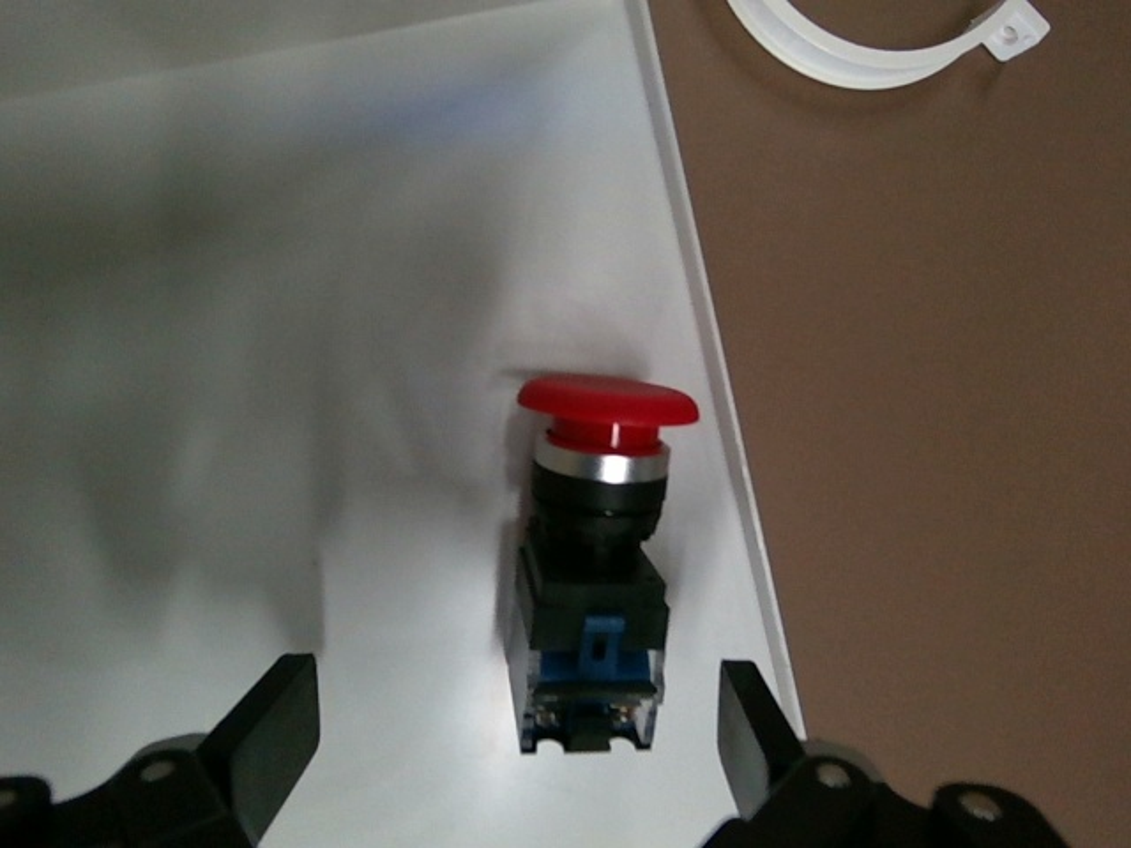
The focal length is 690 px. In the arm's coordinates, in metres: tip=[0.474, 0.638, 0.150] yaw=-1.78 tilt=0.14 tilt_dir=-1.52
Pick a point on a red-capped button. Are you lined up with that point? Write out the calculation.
Red-capped button: pixel (603, 414)
Going straight down, the gripper lands at: (524, 675)
Gap right in the image ~ 0.016 m
Gap up in the image ~ 0.064 m
Image right, in the arm's axes = (cos(yaw), sin(yaw)) = (cos(-1.78), sin(-1.78)) = (-0.208, -0.978)
Image up, in the arm's axes = (-sin(yaw), cos(yaw)) = (0.978, -0.208)
Move = gap right * image right + gap up * image up = 0.016 * (-0.208, -0.978) + 0.064 * (0.978, -0.208) = (0.059, -0.029) m
Goal = tip + move = (0.474, 0.638) + (0.059, -0.029) = (0.533, 0.609) m
Distance to move = sqrt(0.059**2 + (-0.029)**2) = 0.066 m
Lined up (within 0.02 m)? 0.066 >= 0.02, so no
